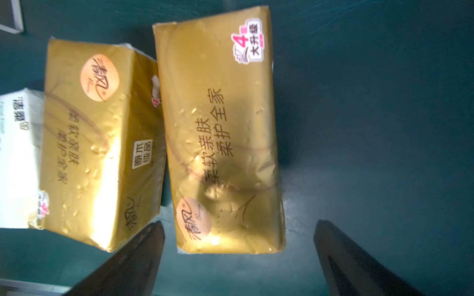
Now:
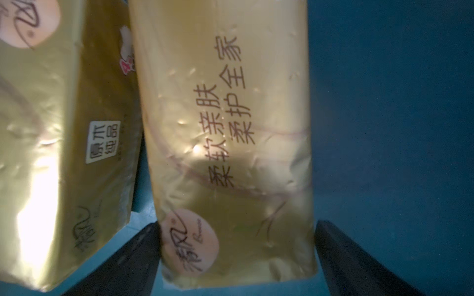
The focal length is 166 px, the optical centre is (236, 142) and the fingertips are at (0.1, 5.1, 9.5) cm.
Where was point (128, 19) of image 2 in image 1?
[157, 73]
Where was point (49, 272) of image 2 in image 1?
[112, 240]
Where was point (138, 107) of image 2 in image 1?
[163, 130]
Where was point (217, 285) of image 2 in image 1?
[211, 252]
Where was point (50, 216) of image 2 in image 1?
[113, 203]
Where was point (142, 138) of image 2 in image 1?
[166, 151]
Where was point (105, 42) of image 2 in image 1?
[142, 89]
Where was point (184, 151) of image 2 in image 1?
[190, 159]
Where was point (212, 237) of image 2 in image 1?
[207, 217]
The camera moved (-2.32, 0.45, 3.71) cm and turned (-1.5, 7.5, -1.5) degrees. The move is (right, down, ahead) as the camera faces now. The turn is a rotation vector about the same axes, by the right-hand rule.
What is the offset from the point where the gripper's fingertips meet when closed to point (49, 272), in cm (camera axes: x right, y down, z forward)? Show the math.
Same point in image 1: (112, 240)
Lens distortion: small
Without the rotation = (112, 240) rotated by (1.5, -7.5, 1.5) degrees = (74, 241)
Shift in y = 241 − 272 = -31 px
Pixels from centre = 241 − 142 = 99 px
Depth = (focal length × move down − pixels from centre × move ahead) / shift = (166 × 0.45 − 99 × 3.71) / (-31) = (74.7 − 367.29) / (-31) = -292.59 / (-31) = 9.4 cm
Right of the camera ≈ -10.6 cm
Down from the camera ≈ 6.9 cm
Offset = (right, down, depth) − fingertips = (-10.6, 6.9, 9.4) − (0.1, 5.1, 9.5) = (-10.7, 1.8, -0.1) cm
Between the fingers? no
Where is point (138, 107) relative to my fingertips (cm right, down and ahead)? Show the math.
Same point in image 1: (163, 130)
Lens distortion: small, but non-square pixels can throw off triangulation
Depth ≈ 13.5 cm
Right of the camera ≈ -8.0 cm
Down from the camera ≈ -2.6 cm
Offset = (right, down, depth) − fingertips = (-8.0, -2.6, 13.5) − (0.1, 5.1, 9.5) = (-8.1, -7.7, 4.0) cm
Between the fingers? no
